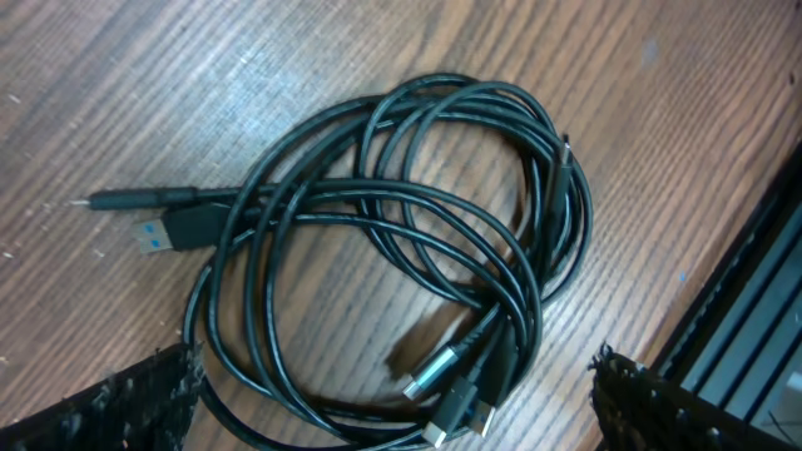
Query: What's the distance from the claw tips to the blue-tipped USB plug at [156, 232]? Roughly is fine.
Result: around 12 centimeters
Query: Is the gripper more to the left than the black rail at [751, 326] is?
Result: yes
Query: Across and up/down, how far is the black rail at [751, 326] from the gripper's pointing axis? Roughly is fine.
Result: 18 centimeters right, 7 centimeters down
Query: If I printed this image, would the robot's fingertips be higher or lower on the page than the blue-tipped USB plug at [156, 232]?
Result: lower
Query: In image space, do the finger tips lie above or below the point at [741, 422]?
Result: above
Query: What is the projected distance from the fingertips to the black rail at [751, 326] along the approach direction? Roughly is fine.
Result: around 10 centimeters
